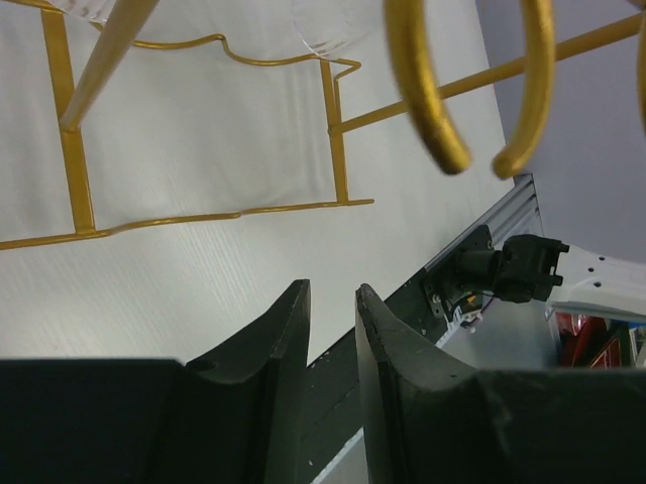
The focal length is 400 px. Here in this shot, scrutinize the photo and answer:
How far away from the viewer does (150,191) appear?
332 mm

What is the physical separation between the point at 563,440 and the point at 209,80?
1.296ft

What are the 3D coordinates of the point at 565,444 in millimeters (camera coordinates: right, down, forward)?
(18, 15, 29)

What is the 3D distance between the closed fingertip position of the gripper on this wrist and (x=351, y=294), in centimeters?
33.8

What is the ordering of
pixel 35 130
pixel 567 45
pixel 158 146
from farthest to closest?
pixel 158 146, pixel 35 130, pixel 567 45

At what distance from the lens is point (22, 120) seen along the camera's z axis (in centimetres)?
27.6

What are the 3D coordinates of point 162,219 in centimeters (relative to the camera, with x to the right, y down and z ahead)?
(-14.3, -2.0, 33.8)

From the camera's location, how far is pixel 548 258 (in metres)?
0.502

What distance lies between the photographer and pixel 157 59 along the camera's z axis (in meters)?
0.334

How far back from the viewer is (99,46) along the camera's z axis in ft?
0.527

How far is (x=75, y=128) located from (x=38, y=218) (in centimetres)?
7.3

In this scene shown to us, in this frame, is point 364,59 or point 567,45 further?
point 364,59

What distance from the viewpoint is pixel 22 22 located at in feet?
0.905

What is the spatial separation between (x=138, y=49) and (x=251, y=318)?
0.852ft

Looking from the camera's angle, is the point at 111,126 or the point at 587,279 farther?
the point at 587,279

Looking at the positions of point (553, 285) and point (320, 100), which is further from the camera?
point (553, 285)

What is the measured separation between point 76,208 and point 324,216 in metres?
0.245

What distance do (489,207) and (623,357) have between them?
70.8cm

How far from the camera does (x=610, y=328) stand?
3.311 feet

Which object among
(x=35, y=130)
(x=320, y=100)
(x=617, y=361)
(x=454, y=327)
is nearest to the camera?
(x=35, y=130)

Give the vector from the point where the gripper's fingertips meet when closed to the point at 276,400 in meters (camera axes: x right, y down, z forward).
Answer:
(-0.009, 0.006, -0.087)

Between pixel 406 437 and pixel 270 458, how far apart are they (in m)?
0.026

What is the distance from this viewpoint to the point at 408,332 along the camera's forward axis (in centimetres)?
9.7

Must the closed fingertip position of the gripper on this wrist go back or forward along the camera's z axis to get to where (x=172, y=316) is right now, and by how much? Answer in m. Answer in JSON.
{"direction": "forward", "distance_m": 0.196}

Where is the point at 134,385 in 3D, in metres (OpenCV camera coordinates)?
(-0.016, 0.012, 0.033)

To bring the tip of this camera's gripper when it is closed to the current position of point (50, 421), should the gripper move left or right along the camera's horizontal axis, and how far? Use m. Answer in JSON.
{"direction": "left", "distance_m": 0.023}

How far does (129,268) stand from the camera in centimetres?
32.3
